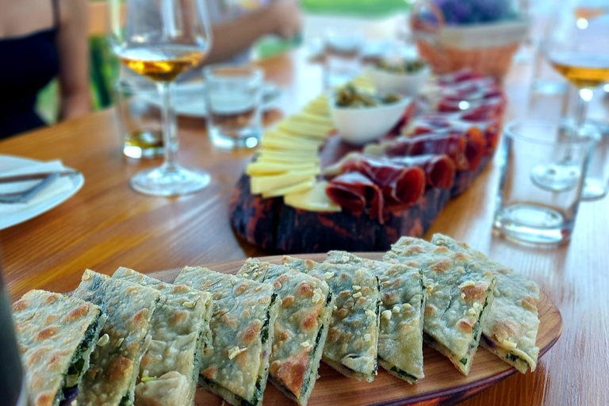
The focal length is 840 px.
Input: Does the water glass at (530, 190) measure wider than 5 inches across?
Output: no
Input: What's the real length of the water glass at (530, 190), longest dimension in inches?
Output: 4.1
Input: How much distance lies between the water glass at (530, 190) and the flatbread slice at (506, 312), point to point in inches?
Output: 7.2
